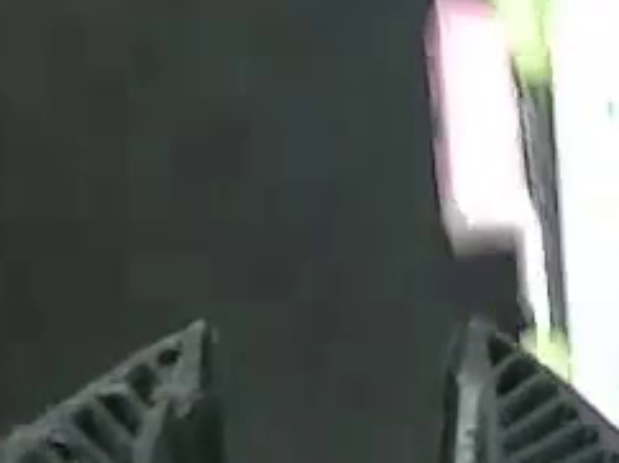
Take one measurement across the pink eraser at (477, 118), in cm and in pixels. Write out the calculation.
True size ~ 2.0 cm
Edge pixels: (436, 123), (517, 114)
Size in pixels = sqrt((517 - 436)**2 + (123 - 114)**2) = 81 px
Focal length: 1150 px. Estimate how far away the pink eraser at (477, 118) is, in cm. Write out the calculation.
Distance = focal length * true size / size in pixels = 1150 * 2.0 / 81 = 28.4 cm
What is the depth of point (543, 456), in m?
0.106
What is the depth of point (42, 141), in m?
0.279
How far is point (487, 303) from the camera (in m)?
0.266
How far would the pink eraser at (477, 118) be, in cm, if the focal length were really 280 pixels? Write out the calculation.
Distance = focal length * true size / size in pixels = 280 * 2.0 / 81 = 6.9 cm
